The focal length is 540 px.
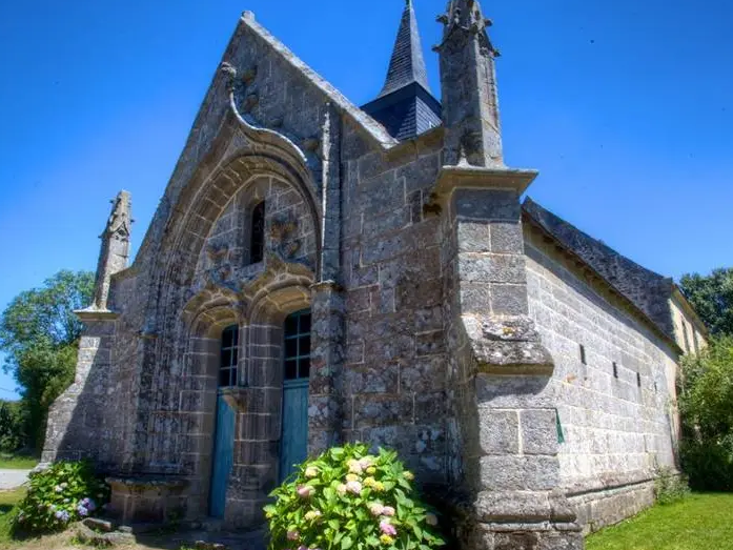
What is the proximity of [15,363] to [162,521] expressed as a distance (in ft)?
101

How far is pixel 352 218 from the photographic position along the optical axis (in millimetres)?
6474

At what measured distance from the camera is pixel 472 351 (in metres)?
4.32

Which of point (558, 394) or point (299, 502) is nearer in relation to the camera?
point (299, 502)

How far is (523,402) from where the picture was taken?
4.24 meters

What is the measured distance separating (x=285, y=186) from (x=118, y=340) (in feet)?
15.3

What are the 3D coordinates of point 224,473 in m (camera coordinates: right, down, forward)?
(-2.17, 3.03, 8.00)

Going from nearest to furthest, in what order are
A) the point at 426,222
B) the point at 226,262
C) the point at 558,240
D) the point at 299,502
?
the point at 299,502 < the point at 426,222 < the point at 558,240 < the point at 226,262

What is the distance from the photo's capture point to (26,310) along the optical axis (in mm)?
32858

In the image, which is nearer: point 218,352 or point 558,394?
point 558,394

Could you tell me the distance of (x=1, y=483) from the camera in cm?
1491

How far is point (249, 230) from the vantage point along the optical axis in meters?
8.81

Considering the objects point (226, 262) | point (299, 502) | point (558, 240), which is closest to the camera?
point (299, 502)

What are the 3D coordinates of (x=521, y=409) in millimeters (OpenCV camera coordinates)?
(1214, 1061, 4220)

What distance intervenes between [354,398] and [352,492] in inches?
68.9

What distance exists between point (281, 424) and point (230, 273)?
8.17 ft

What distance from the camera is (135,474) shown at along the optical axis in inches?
312

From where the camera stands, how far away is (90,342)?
32.6ft

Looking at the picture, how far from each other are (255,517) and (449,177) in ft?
16.2

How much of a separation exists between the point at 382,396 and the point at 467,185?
2.30m

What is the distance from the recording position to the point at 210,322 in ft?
28.7

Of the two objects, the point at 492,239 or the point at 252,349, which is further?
the point at 252,349

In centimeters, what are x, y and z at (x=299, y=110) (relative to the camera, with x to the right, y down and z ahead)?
(-98, -236, 786)
